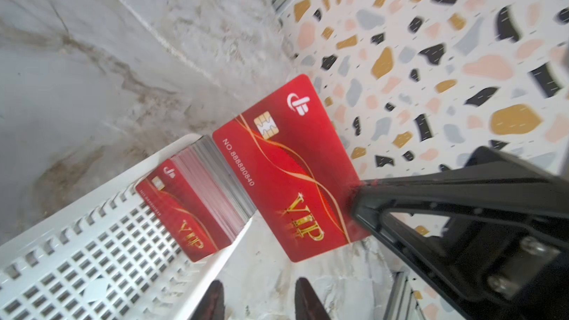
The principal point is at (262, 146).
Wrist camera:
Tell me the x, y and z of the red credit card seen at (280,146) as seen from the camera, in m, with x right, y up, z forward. (0.010, 0.005, 0.113)
